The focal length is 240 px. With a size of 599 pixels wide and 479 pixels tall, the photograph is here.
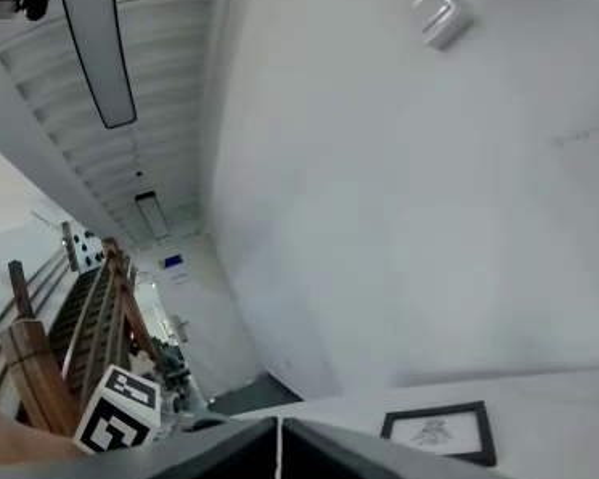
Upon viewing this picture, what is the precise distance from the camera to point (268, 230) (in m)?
1.279

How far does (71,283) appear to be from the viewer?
10.456ft

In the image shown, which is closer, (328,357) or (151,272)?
(328,357)

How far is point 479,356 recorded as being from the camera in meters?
0.406

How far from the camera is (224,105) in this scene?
1330 millimetres

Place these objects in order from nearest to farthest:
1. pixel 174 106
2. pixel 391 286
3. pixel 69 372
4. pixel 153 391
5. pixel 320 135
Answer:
pixel 153 391
pixel 391 286
pixel 320 135
pixel 69 372
pixel 174 106

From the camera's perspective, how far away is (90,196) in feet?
6.228

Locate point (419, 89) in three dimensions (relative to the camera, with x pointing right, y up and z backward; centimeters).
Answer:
(22.2, 28.9, -41.7)

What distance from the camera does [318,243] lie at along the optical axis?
881mm

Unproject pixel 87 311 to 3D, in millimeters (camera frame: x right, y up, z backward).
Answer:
(-1505, -431, -1313)

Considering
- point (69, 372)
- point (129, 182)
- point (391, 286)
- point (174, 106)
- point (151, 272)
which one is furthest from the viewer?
point (151, 272)

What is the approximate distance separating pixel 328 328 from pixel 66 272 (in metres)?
4.853

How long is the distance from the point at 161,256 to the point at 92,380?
1819mm

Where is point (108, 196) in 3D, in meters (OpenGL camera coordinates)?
(-1.986, 0.542, -2.188)

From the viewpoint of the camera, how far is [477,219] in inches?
15.23

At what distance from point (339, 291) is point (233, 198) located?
112.6cm

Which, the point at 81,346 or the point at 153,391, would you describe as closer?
the point at 153,391

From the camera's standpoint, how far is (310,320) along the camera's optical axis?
112.1 cm

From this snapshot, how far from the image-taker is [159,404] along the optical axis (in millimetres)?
184

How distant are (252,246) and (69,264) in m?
4.484

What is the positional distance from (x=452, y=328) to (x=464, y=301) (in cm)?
7.8

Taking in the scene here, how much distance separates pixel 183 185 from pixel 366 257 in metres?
2.711

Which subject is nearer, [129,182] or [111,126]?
[111,126]
